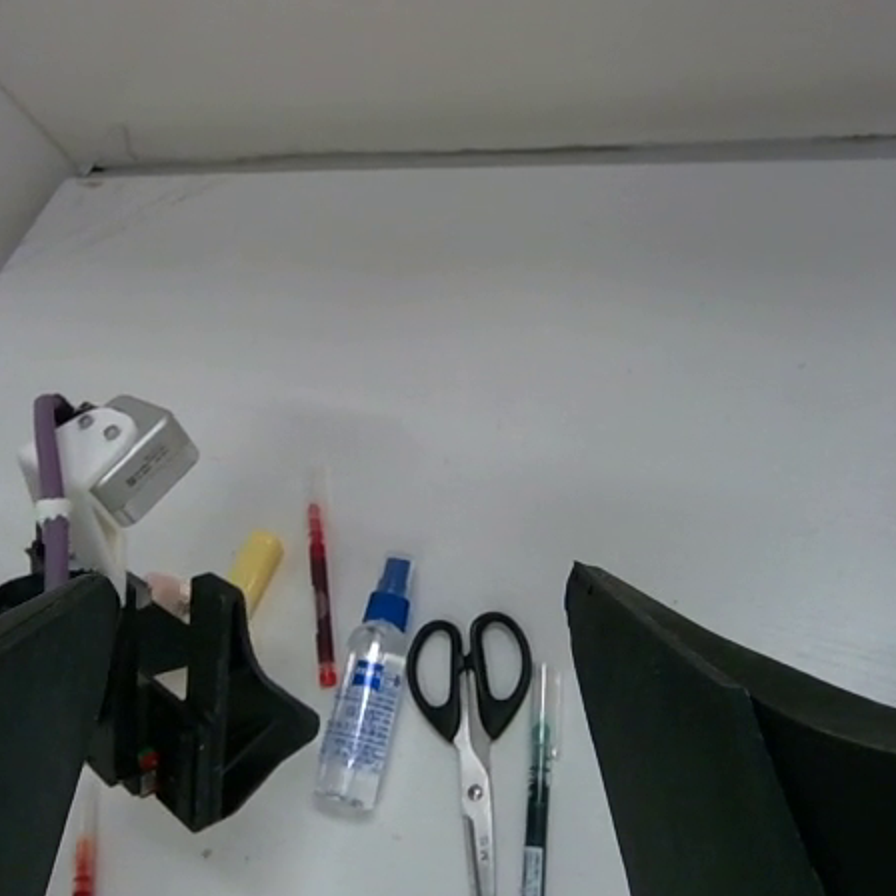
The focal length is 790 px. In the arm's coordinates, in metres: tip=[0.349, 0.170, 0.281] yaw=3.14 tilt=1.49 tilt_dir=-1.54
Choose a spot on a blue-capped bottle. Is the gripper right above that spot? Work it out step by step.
Blue-capped bottle: at (353, 755)
Spot straight below the gripper: (591, 835)
Error right in the picture ≈ -0.101 m
Error up in the picture ≈ 0.040 m
Picture right, in the arm's axes = (cos(yaw), sin(yaw)) = (cos(3.14), sin(3.14)) = (-1.000, 0.002)
Picture up, in the arm's axes = (-sin(yaw), cos(yaw)) = (-0.002, -1.000)
Move = error right * picture right + error up * picture up = -0.101 * (-1.000, 0.002) + 0.040 * (-0.002, -1.000) = (0.101, -0.040) m
Target = tip + move = (0.349, 0.170) + (0.101, -0.040) = (0.450, 0.130) m
Distance to move = sqrt(0.101^2 + (-0.040)^2) = 0.109 m
Lined up (within 0.02 m)? 0.109 >= 0.02, so no
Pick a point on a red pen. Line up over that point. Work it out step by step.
Red pen: at (327, 655)
Spot straight below the gripper: (591, 835)
Error right in the picture ≈ -0.124 m
Error up in the picture ≈ 0.102 m
Picture right, in the arm's axes = (cos(yaw), sin(yaw)) = (cos(3.14), sin(3.14)) = (-1.000, 0.002)
Picture up, in the arm's axes = (-sin(yaw), cos(yaw)) = (-0.002, -1.000)
Move = error right * picture right + error up * picture up = -0.124 * (-1.000, 0.002) + 0.102 * (-0.002, -1.000) = (0.124, -0.102) m
Target = tip + move = (0.349, 0.170) + (0.124, -0.102) = (0.473, 0.068) m
Distance to move = sqrt(0.124^2 + (-0.102)^2) = 0.161 m
Lined up already (within 0.02 m)? 0.161 >= 0.02, so no
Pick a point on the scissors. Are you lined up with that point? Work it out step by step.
Scissors: at (473, 719)
Spot straight below the gripper: (591, 835)
Error right in the picture ≈ -0.047 m
Error up in the picture ≈ 0.057 m
Picture right, in the arm's axes = (cos(yaw), sin(yaw)) = (cos(3.14), sin(3.14)) = (-1.000, 0.002)
Picture up, in the arm's axes = (-sin(yaw), cos(yaw)) = (-0.002, -1.000)
Move = error right * picture right + error up * picture up = -0.047 * (-1.000, 0.002) + 0.057 * (-0.002, -1.000) = (0.047, -0.057) m
Target = tip + move = (0.349, 0.170) + (0.047, -0.057) = (0.396, 0.113) m
Distance to move = sqrt(0.047^2 + (-0.057)^2) = 0.074 m
Lined up (within 0.02 m)? 0.074 >= 0.02, so no
